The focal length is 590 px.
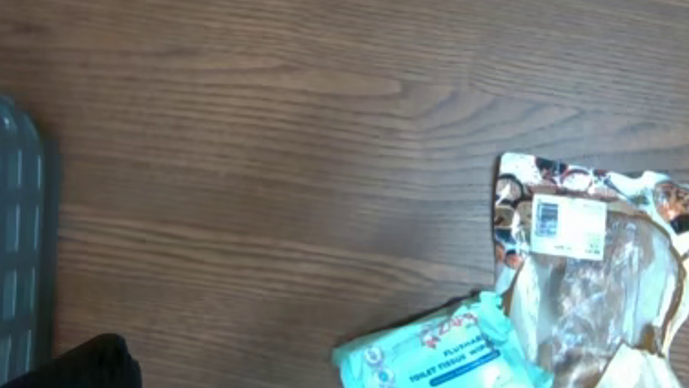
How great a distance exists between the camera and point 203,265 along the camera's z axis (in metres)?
0.425

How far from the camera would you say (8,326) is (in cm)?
37.2

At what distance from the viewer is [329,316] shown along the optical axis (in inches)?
16.35

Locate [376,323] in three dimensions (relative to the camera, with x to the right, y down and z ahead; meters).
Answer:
(0.023, 0.088, 0.412)

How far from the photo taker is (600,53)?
0.407 meters

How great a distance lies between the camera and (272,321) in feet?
1.373

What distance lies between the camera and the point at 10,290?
37.3cm

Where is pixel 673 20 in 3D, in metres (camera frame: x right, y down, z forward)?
(0.244, -0.129, 0.403)

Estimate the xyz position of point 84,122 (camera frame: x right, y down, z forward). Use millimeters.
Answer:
(-176, -50, 437)

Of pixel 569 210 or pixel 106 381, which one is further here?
pixel 569 210

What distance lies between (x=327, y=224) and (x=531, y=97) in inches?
6.73

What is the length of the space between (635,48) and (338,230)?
0.833 feet

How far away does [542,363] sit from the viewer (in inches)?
15.08

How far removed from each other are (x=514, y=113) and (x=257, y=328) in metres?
0.232

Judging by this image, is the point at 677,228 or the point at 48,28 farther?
the point at 48,28

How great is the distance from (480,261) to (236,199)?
17.4 centimetres

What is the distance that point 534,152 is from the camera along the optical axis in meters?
0.408

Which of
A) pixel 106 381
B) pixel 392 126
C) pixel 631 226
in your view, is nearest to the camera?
pixel 106 381

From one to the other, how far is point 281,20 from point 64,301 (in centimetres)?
24.0

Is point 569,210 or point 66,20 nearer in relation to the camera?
point 569,210

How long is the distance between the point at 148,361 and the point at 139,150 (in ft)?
0.467

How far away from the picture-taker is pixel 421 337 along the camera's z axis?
37.9cm

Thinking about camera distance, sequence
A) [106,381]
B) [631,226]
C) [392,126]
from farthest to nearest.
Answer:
[392,126] → [631,226] → [106,381]
